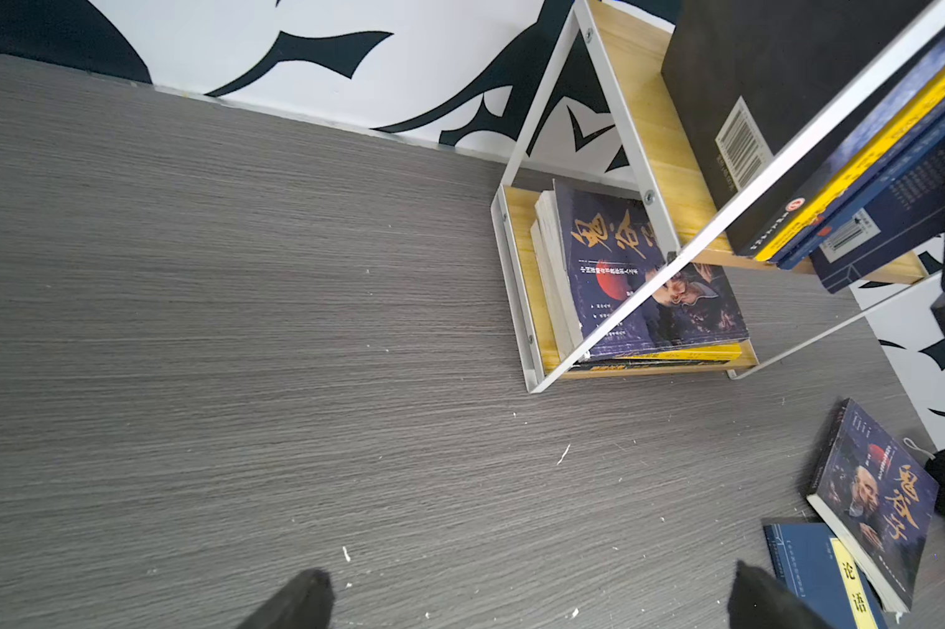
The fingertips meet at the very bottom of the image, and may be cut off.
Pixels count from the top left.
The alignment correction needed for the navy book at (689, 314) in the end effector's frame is 6 in right and 2 in down.
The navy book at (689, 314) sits 14 in from the gripper's fingertips.
